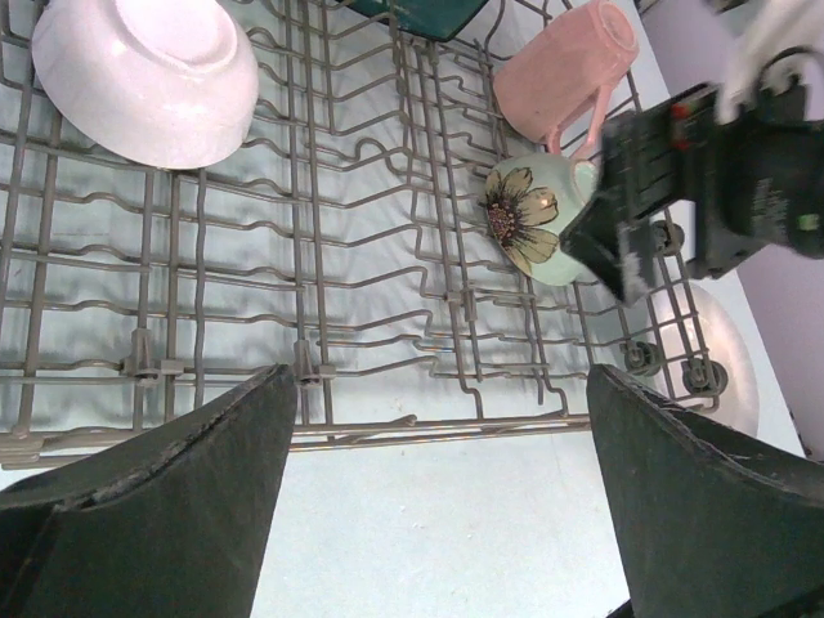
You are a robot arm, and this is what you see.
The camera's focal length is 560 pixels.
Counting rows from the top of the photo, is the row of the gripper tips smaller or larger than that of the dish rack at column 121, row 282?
Larger.
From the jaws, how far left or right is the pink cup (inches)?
3.8 inches to the right.
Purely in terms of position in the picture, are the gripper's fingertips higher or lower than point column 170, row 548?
Higher.
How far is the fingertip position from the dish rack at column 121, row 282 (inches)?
8.3 inches.
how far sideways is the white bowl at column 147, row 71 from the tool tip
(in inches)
5.5 inches to the left.
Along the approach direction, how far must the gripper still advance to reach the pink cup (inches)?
14.3 inches.
